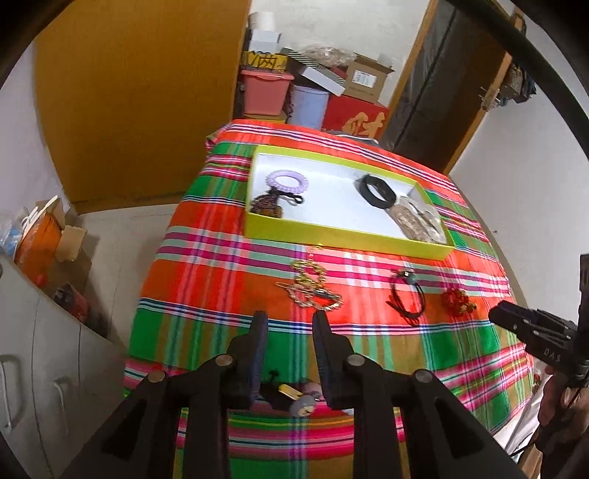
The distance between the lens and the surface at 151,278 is 7.1 inches.
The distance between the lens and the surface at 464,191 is 60.8 inches.
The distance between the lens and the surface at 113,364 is 16.2 inches.
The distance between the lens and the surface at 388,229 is 11.3 inches.
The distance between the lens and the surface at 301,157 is 12.2 inches.
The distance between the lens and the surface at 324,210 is 10.9 inches.
